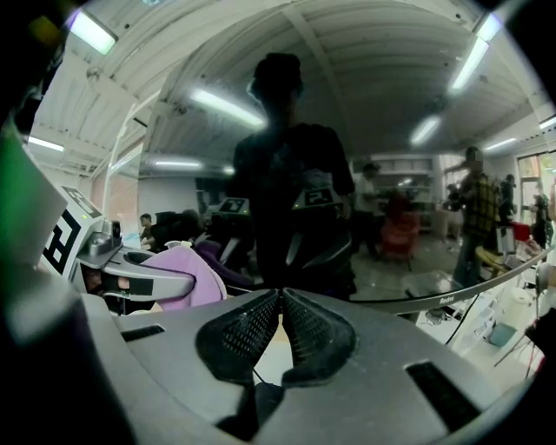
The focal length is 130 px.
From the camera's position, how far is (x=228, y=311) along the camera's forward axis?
60 millimetres

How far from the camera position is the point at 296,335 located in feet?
0.264

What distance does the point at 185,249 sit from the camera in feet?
0.480

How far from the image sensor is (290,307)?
0.092 meters
